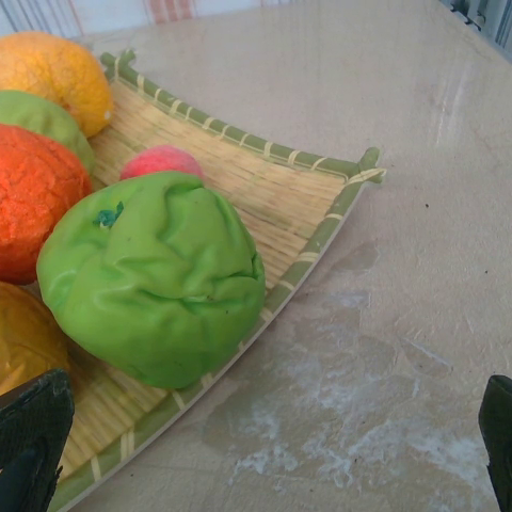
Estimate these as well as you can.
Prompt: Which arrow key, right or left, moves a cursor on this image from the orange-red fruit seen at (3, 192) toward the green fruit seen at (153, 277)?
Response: right

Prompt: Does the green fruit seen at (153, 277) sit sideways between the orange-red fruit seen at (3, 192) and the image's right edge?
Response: yes

